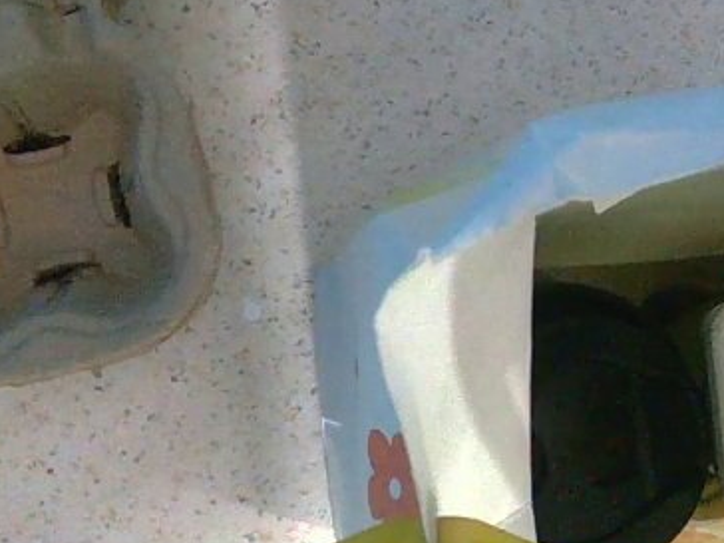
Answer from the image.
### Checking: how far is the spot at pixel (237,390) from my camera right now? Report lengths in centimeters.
About 31.6 cm.

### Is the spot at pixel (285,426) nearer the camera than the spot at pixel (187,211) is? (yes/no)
no

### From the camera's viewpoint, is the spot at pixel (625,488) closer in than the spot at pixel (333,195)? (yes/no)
yes

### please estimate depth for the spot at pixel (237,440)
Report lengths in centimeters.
31.5 cm, roughly.

